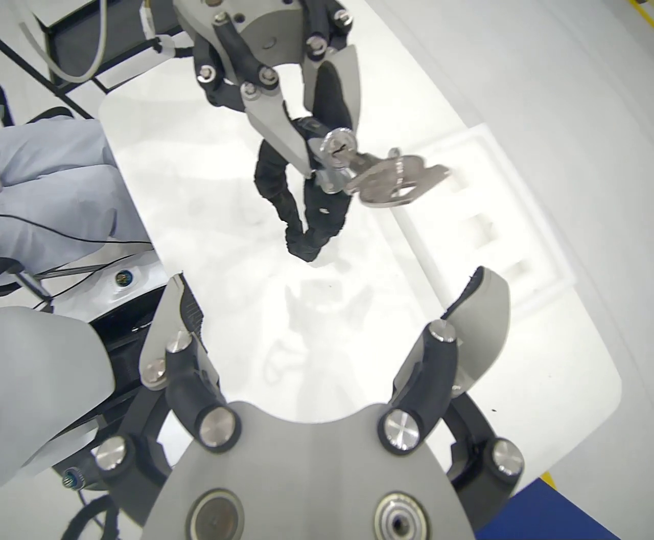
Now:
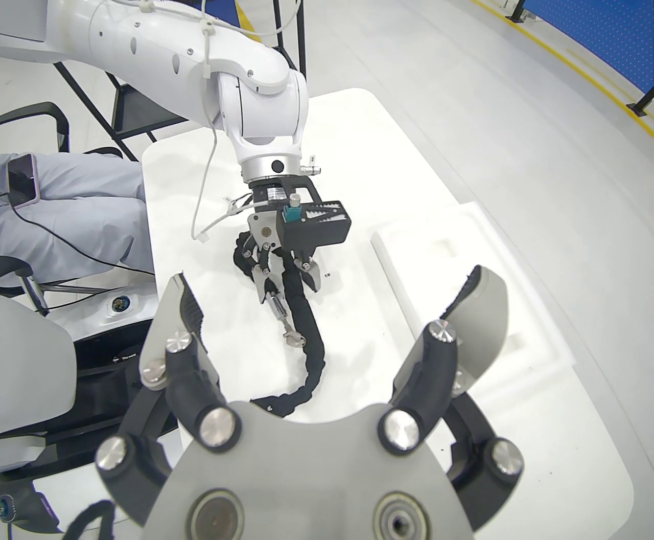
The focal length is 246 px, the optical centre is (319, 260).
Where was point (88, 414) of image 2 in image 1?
[126, 382]
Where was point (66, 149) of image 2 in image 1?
[10, 121]
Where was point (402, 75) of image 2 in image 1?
out of view
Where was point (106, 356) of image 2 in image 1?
[125, 328]
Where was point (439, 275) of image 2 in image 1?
[449, 211]
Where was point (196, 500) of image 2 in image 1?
on the gripper
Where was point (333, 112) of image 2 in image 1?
hidden
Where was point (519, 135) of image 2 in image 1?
[517, 29]
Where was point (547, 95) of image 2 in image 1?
out of view
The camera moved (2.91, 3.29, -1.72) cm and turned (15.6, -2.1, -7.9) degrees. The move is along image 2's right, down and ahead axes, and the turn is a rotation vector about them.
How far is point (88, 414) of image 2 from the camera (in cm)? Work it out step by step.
In image 1: (126, 382)
Lens distortion: too large to triangulate
Depth: about 58.5 cm
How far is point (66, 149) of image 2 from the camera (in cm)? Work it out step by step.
In image 1: (10, 121)
Lens distortion: too large to triangulate
Depth: about 74.0 cm
